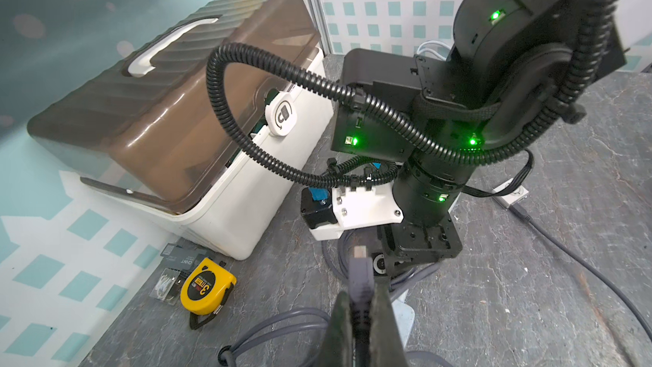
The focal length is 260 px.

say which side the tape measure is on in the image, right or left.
left
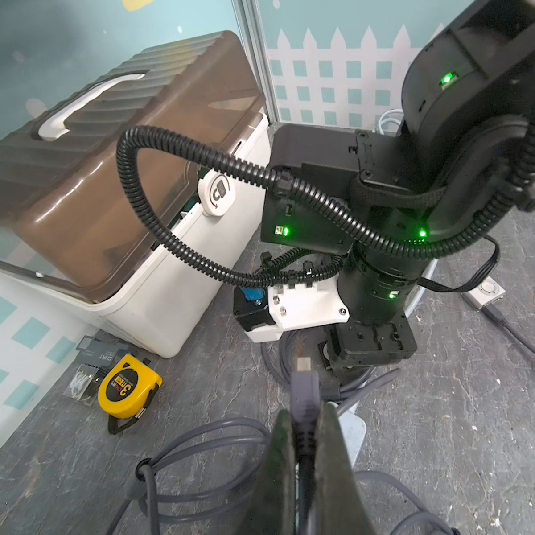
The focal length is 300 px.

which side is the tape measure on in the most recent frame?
left
